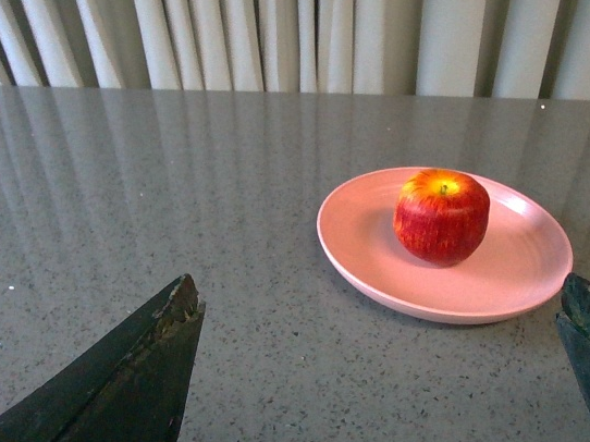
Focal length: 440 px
Does a 3 cm opening suffice to grasp the apple seen at (443, 205) across its width?
no
How far off is the apple seen at (443, 205) from whoever took this picture? Round it. Answer in a sentence.
The apple seen at (443, 205) lies at roughly 30 cm from the camera.
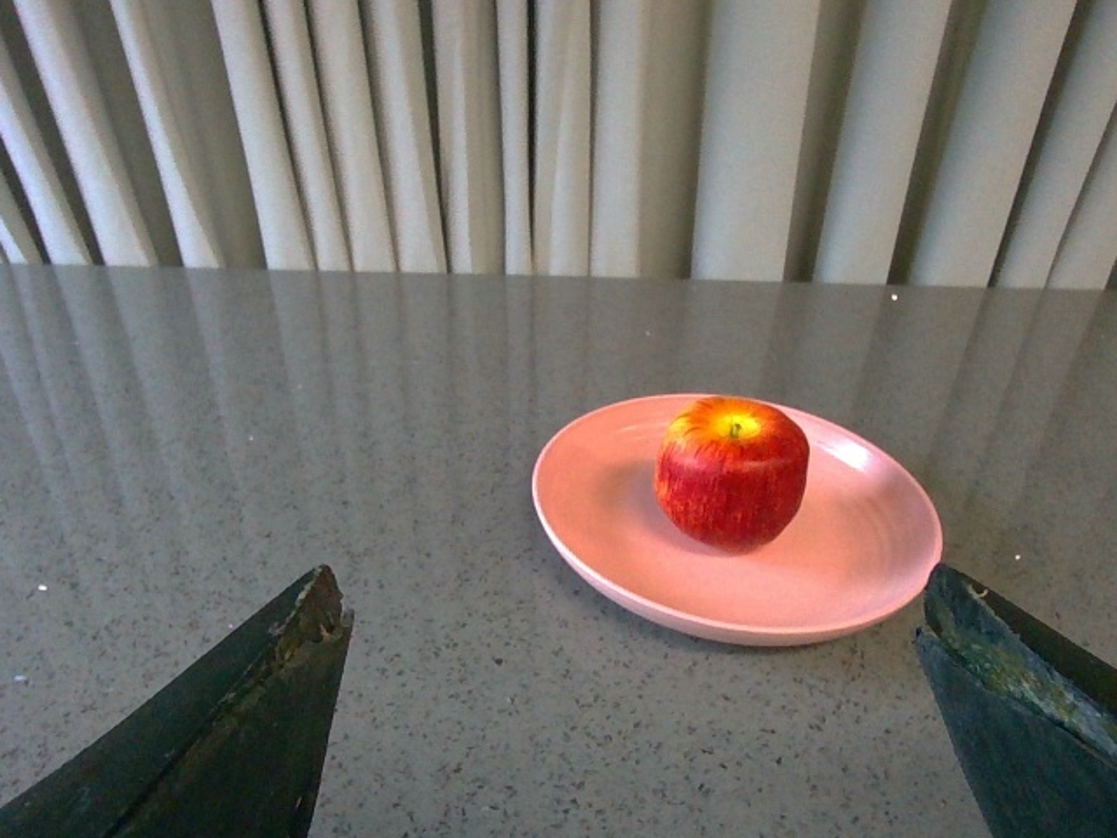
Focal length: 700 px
How far off is the plate seen at (859, 550) from whoever took this picture? Round it. Answer in a sentence.
The plate seen at (859, 550) lies at roughly 33 cm from the camera.
